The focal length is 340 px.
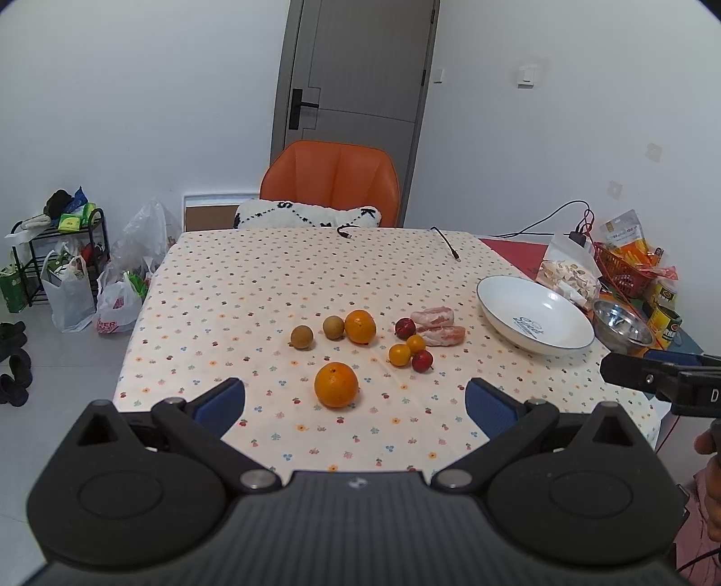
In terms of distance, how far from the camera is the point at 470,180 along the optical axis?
151.5 centimetres

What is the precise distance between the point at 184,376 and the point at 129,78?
6.018 feet

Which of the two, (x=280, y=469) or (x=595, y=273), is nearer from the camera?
(x=280, y=469)

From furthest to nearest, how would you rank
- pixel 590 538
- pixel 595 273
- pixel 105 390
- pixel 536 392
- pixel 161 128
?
pixel 161 128, pixel 105 390, pixel 595 273, pixel 536 392, pixel 590 538

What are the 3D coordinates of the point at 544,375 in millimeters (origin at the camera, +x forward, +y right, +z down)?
(388, 247, 98)

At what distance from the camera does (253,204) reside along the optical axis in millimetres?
1044

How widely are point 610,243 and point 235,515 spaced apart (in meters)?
1.119

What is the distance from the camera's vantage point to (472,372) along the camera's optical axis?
1.248 feet

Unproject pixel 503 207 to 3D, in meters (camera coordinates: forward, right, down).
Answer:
(1.332, 0.640, -0.413)

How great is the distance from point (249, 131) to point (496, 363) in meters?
1.736

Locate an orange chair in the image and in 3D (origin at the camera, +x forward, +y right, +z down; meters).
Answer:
[331, 189], at (1.146, -0.091, -0.395)

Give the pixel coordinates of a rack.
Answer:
(98, 254)

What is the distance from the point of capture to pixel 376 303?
1.601 ft

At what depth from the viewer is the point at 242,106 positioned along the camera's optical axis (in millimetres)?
1503

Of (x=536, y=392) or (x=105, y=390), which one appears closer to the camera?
(x=536, y=392)

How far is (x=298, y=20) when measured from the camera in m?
1.306

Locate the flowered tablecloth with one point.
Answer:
[253,289]

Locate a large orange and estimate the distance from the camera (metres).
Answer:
[336, 386], 0.299 metres

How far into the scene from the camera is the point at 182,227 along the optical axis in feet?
5.417

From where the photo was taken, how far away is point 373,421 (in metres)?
0.301

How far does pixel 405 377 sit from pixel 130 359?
1.022ft
